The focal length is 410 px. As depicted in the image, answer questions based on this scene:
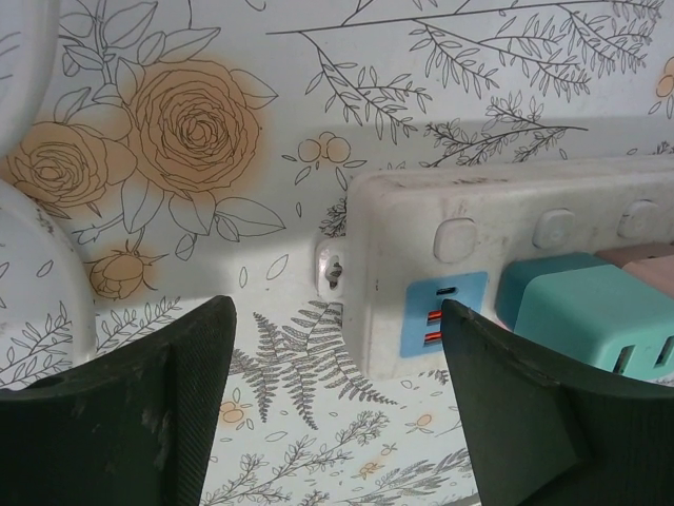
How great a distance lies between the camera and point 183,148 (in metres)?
0.13

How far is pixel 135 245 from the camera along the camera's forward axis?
14.1cm

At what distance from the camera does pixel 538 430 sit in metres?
0.07

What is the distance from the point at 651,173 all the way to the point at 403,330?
0.12 metres

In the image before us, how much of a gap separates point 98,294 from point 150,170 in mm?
49

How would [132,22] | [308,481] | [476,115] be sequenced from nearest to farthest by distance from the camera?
[132,22]
[476,115]
[308,481]

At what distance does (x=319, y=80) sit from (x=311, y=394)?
13.8 cm

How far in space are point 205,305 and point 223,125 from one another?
0.06 metres

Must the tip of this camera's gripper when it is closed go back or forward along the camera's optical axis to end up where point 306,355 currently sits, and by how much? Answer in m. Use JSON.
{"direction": "forward", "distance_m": 0.035}

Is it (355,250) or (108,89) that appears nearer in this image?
(108,89)

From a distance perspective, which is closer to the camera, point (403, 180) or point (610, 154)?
point (403, 180)

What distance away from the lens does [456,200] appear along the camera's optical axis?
0.14 meters

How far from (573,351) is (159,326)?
0.472ft

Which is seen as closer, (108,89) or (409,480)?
(108,89)

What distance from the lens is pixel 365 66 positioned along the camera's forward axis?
13.8 centimetres

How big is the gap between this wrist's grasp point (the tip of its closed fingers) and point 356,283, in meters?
0.01

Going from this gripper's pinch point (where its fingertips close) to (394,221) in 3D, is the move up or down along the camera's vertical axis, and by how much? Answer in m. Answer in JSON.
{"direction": "up", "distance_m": 0.029}

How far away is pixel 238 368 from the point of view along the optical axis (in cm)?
17.6

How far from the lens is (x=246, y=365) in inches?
6.97

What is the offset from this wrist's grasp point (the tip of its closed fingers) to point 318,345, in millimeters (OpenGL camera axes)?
(-8, -22, -34)

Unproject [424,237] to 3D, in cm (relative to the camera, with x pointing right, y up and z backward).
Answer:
(3.1, 0.5, -13.8)

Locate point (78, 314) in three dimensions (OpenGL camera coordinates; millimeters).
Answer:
(-85, -20, -137)

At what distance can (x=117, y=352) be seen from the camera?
0.09m

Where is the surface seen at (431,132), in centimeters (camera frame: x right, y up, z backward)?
(3.7, 4.6, -15.6)

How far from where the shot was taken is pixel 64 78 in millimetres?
115

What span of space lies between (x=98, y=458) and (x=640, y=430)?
0.08 metres

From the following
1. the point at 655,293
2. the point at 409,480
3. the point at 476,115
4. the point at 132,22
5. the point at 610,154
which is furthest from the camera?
the point at 409,480
